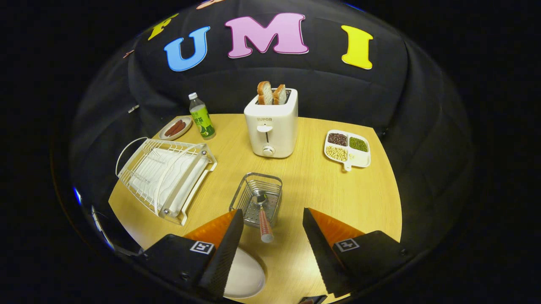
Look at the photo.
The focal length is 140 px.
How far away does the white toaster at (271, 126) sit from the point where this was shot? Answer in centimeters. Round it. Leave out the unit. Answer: 31
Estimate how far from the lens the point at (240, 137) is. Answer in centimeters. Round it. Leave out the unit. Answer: 48
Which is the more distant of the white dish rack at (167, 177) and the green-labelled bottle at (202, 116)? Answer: green-labelled bottle
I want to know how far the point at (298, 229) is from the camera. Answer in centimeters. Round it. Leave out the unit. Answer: 24
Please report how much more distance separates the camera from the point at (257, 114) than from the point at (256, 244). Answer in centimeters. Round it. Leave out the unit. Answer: 7
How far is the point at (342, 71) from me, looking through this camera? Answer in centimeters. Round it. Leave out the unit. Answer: 43
